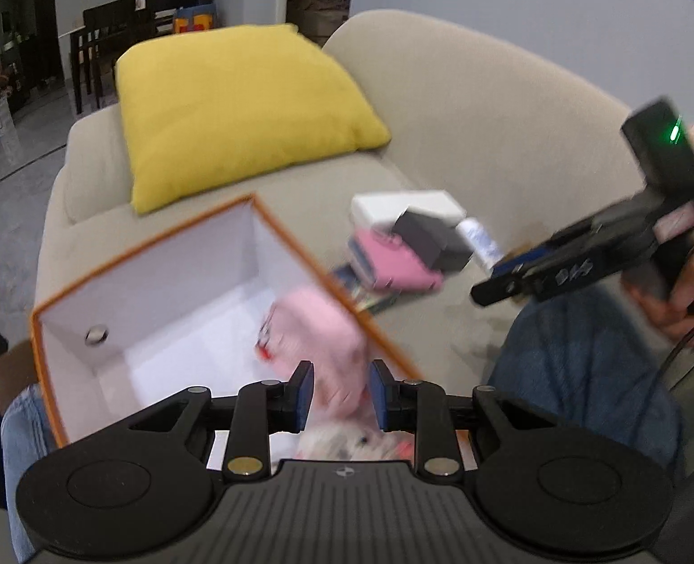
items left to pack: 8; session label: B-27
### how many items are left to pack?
There are 8 items left to pack.

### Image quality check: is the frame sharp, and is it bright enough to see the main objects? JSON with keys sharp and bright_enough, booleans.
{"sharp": false, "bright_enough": true}

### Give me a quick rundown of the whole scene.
A white-lined box with an orange-brown rim sits in front of a beige sofa, with soft pink items inside it. A yellow cushion and a small pile of things, including a pink item and a dark grey box, are on the sofa. A second black handheld gripper reaches in from the right, held by a person in jeans.

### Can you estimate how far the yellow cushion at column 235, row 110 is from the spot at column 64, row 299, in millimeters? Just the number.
370

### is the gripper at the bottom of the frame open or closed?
Open, with a gap between the fingers.

